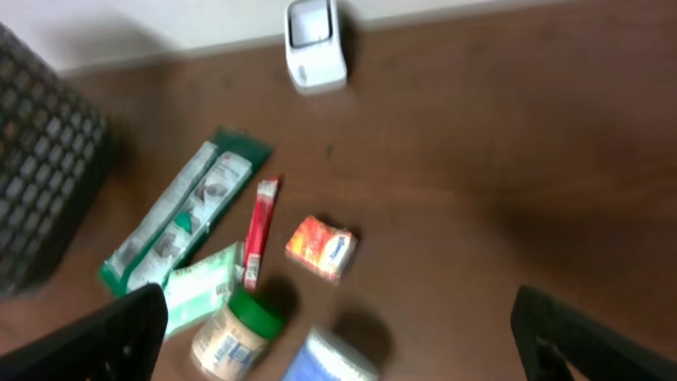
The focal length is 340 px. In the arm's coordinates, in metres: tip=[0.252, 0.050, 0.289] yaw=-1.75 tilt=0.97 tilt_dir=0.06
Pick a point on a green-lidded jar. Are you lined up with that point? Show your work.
Green-lidded jar: pixel (245, 326)
Going straight down, the gripper lands at: (433, 359)
Offset right in the picture ≈ -0.180 m
Offset up in the picture ≈ 0.029 m
Picture right, in the arm's axes = (cos(yaw), sin(yaw)) = (cos(-1.75), sin(-1.75)) = (-0.178, -0.984)
Picture up, in the arm's axes = (-sin(yaw), cos(yaw)) = (0.984, -0.178)
Move = offset right × picture right + offset up × picture up = -0.180 × (-0.178, -0.984) + 0.029 × (0.984, -0.178) = (0.061, 0.172) m
Goal = tip + move = (0.252, 0.050) + (0.061, 0.172) = (0.313, 0.222) m
Distance to move = √(0.061² + 0.172²) = 0.182 m
Lined up (within 0.02 m)? 0.182 ≥ 0.02, so no
